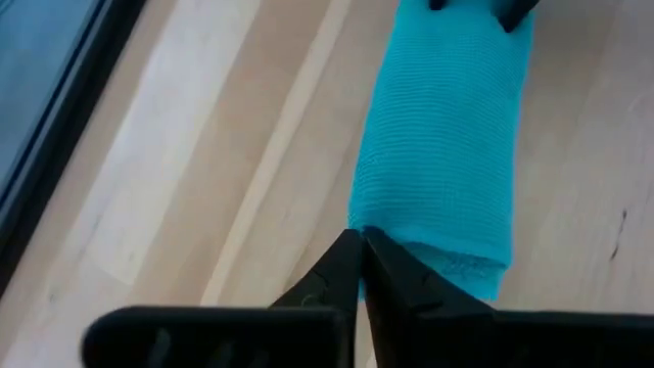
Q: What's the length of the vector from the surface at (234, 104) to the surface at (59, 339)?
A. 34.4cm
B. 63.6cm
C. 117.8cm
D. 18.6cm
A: D
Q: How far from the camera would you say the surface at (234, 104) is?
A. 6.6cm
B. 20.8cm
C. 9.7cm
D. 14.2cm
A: B
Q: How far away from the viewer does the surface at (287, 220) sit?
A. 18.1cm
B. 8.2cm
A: A
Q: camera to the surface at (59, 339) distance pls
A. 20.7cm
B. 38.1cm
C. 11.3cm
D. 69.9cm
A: A
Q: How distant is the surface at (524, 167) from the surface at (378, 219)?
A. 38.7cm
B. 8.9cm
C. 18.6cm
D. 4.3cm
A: B
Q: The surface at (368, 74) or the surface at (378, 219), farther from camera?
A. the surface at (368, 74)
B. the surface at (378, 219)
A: A
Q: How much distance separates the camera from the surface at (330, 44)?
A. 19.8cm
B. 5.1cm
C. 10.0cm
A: A
